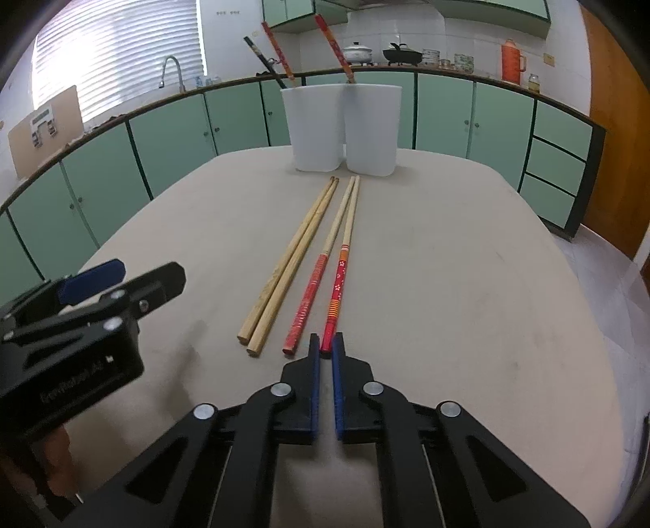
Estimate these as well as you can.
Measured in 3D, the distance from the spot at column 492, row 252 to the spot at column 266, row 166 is 0.335 m.
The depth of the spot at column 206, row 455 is 0.050 m.
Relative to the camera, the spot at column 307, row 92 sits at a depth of 0.236 m.
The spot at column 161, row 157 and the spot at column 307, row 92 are 1.300 m apart.
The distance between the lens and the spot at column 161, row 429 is 0.090 m.
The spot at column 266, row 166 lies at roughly 0.359 m from the camera.
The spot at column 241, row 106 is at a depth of 1.274 m.
